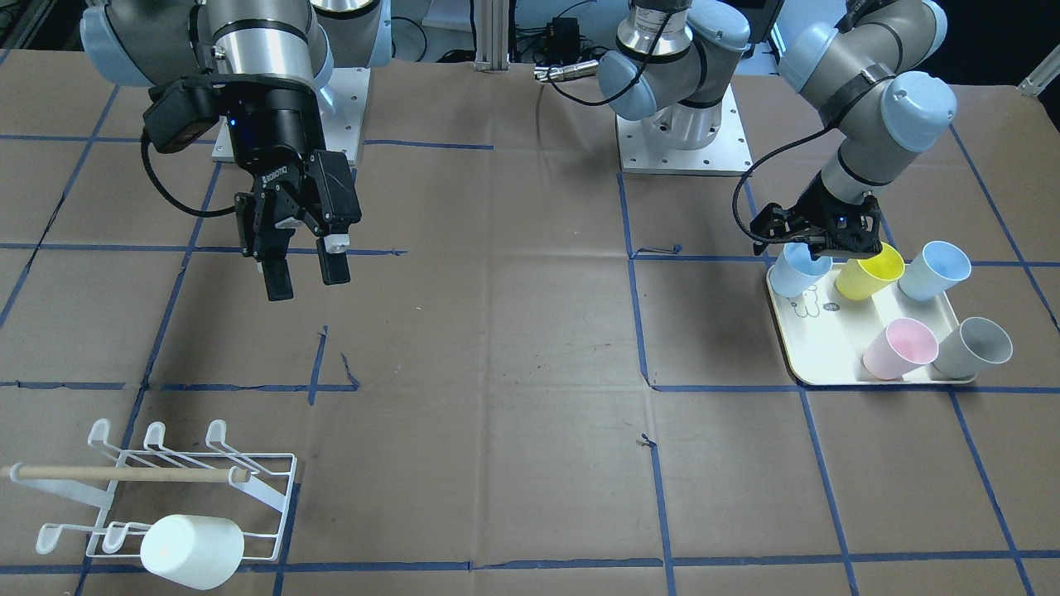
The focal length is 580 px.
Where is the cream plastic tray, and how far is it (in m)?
(826, 334), 0.921 m
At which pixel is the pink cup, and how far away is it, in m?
(904, 346), 0.880 m
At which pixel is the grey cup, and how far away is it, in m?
(975, 344), 0.884 m
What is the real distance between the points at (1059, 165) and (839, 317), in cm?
66.0
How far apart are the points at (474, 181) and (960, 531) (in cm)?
90.7
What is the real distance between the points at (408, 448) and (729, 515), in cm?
44.8
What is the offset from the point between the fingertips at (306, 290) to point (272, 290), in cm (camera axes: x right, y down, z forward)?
-4.0, -0.1, 2.1
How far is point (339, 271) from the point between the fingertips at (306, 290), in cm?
5.6
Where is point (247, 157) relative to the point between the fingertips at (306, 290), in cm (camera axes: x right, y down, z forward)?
-3.9, -10.9, -2.6
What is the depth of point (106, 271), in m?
0.918
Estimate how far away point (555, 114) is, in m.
1.125
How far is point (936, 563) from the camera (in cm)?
76.4
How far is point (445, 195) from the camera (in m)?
1.032
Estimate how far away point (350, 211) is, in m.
0.464
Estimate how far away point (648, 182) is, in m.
1.071
